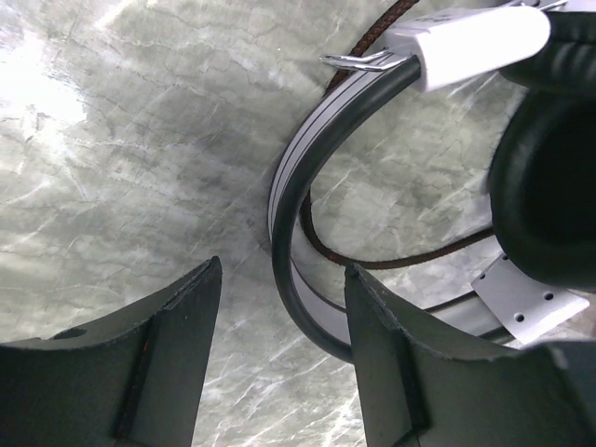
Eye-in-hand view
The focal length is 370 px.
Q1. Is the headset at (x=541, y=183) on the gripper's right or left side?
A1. right

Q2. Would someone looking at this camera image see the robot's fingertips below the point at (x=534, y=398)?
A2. no

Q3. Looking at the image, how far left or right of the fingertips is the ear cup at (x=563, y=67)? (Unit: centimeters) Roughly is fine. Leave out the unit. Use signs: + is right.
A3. 9

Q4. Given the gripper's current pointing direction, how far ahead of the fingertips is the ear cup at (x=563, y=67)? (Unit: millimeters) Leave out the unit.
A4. 28

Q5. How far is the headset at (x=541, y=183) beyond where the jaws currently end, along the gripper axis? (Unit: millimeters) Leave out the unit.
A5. 47

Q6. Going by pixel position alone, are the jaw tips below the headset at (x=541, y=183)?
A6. yes

